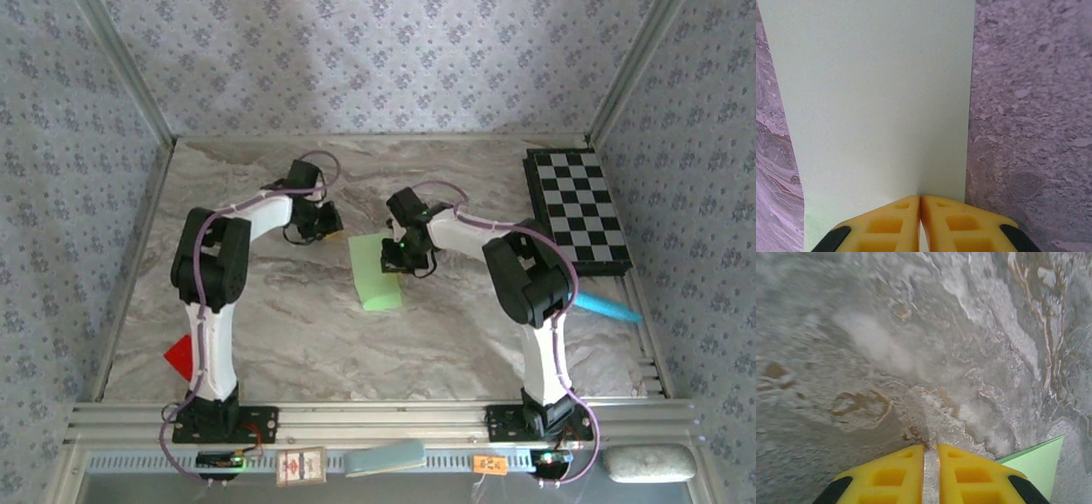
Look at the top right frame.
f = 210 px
The lateral move that lines the hand up with the paper located at (872, 94) is 2 centimeters to the left.
In this image, the depth of the paper located at (872, 94) is roughly 8 centimeters.
